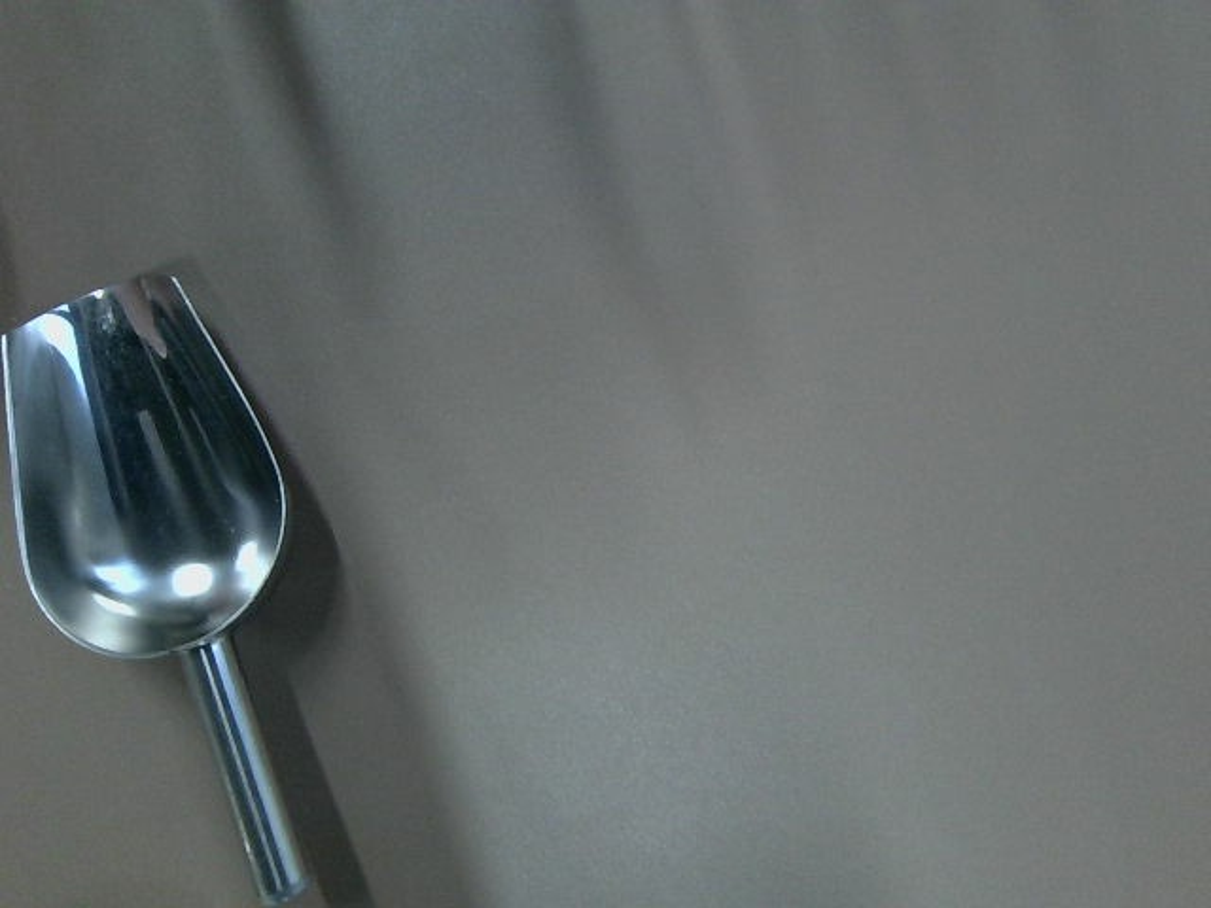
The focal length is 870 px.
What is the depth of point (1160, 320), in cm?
37.8
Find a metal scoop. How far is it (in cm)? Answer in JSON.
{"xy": [148, 492], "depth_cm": 33.4}
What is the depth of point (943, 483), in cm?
37.7
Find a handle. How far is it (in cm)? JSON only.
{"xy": [212, 666], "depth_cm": 31.9}
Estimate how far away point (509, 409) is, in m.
0.366
